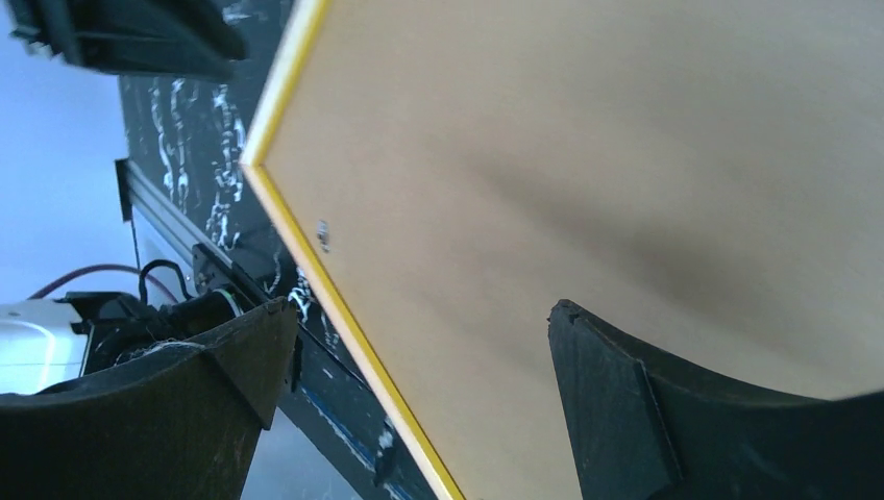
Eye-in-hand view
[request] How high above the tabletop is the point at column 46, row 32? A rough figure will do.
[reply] Its height is 11cm.
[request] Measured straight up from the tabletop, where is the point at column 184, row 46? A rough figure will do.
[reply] It's 5cm up.
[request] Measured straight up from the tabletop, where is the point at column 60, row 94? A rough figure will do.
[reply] Its height is 3cm.
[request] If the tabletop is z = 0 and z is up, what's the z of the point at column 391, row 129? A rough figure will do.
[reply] Its height is 0cm.
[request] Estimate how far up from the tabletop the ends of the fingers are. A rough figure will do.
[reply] The tips are 9cm up.
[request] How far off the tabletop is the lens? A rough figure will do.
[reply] The camera is at 19cm.
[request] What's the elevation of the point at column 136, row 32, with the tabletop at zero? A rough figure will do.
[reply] It's 7cm up.
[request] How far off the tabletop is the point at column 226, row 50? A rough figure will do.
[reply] Its height is 3cm.
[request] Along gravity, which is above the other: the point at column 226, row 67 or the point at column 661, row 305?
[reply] It's the point at column 226, row 67.
